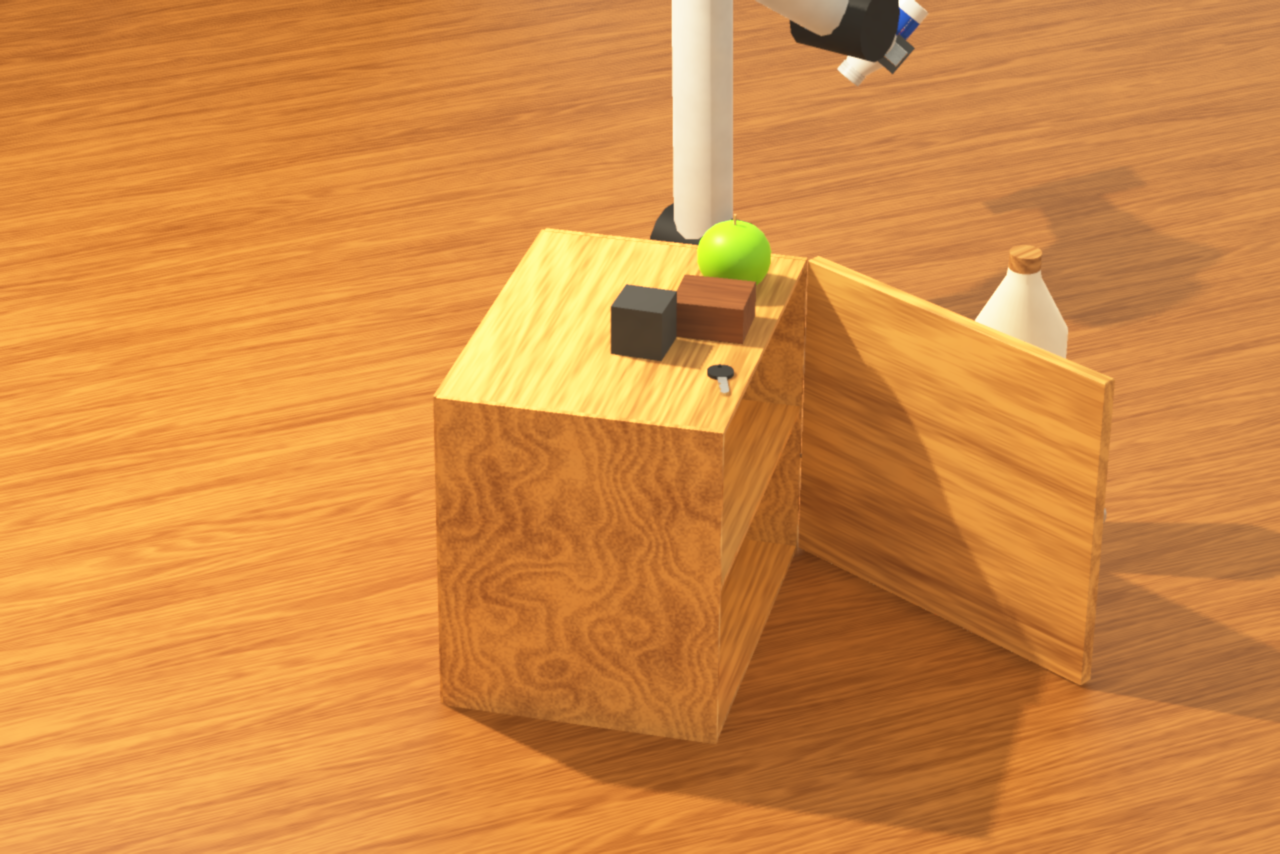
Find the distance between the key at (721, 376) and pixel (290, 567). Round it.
Roughly 0.5 m
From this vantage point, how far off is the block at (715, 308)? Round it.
Roughly 3.0 m
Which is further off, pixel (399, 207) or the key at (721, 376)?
Pixel (399, 207)
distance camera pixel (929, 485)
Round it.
Roughly 3.1 m
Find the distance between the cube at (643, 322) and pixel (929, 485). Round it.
Roughly 0.3 m
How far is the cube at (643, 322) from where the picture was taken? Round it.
Roughly 3.0 m
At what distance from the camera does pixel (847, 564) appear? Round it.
Roughly 3.3 m
